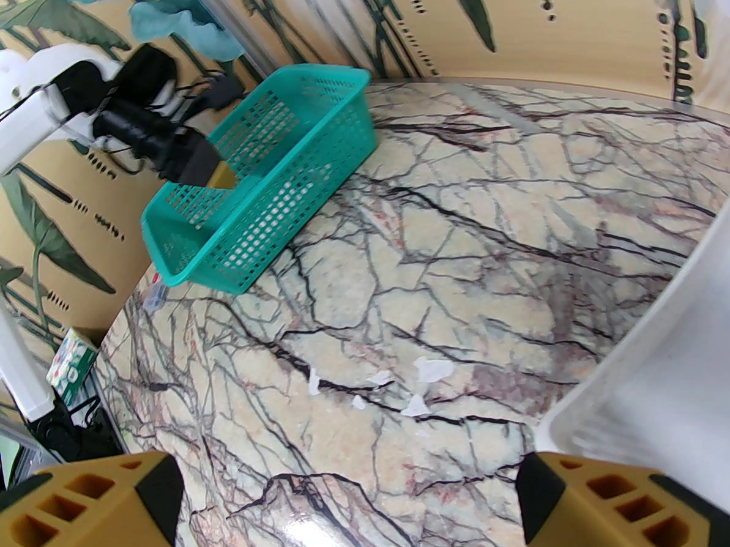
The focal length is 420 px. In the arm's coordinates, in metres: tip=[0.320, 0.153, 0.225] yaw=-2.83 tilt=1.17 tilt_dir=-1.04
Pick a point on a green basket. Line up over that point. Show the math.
Green basket: at (327, 128)
Going straight down, the gripper lands at: (502, 477)
Error right in the picture ≈ -0.117 m
Error up in the picture ≈ 0.382 m
Picture right, in the arm's axes = (cos(yaw), sin(yaw)) = (cos(-2.83), sin(-2.83)) = (-0.952, -0.307)
Picture up, in the arm's axes = (-sin(yaw), cos(yaw)) = (0.307, -0.952)
Move = error right × picture right + error up × picture up = -0.117 × (-0.952, -0.307) + 0.382 × (0.307, -0.952) = (0.229, -0.328) m
Target = tip + move = (0.320, 0.153) + (0.229, -0.328) = (0.549, -0.175) m
Length of the move = √(0.229² + (-0.328)²) = 0.400 m
Lined up before moving (within 0.02 m)? 0.400 ≥ 0.02, so no
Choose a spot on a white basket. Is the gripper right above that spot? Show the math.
White basket: at (667, 404)
Going straight down, the gripper lands at: (502, 477)
Error right in the picture ≈ 0.136 m
Error up in the picture ≈ 0.018 m
Picture right, in the arm's axes = (cos(yaw), sin(yaw)) = (cos(-2.83), sin(-2.83)) = (-0.952, -0.307)
Picture up, in the arm's axes = (-sin(yaw), cos(yaw)) = (0.307, -0.952)
Move = error right × picture right + error up × picture up = 0.136 × (-0.952, -0.307) + 0.018 × (0.307, -0.952) = (-0.124, -0.059) m
Target = tip + move = (0.320, 0.153) + (-0.124, -0.059) = (0.196, 0.094) m
Length of the move = √((-0.124)² + (-0.059)²) = 0.137 m
Lined up (within 0.02 m)? 0.137 ≥ 0.02, so no
